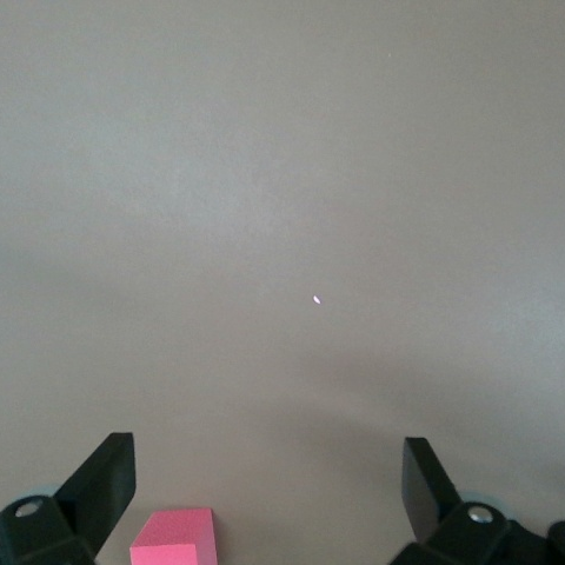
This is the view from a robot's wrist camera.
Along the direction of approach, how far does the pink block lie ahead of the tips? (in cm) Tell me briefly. 23cm ahead.
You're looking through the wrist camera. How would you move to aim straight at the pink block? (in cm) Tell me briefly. 10cm left and 18cm down should do it.
